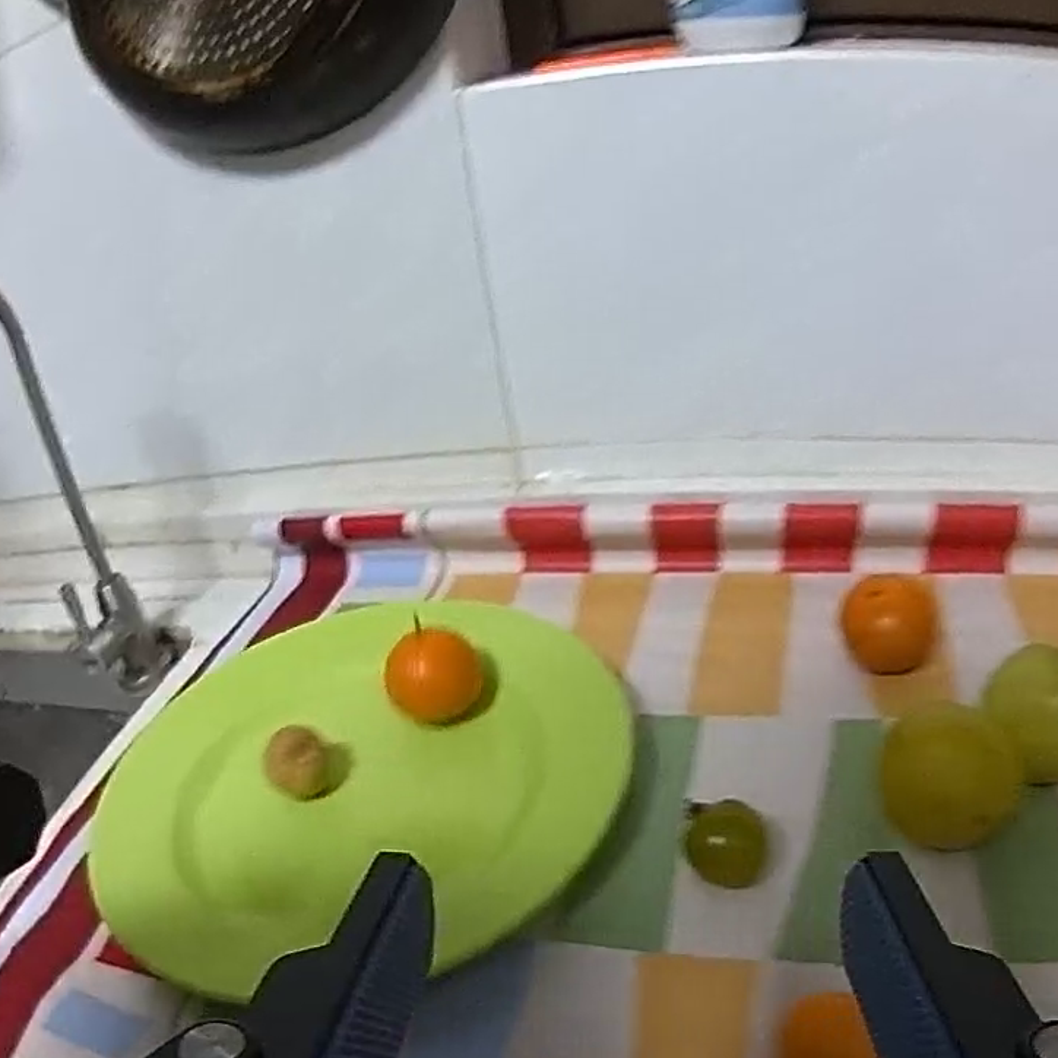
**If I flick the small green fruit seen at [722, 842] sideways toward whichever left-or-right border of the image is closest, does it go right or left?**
Right

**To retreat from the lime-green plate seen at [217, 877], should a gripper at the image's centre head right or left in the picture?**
Right

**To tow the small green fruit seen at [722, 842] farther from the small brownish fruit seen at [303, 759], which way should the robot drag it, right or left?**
Right

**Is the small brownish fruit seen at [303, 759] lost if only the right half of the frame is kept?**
Yes

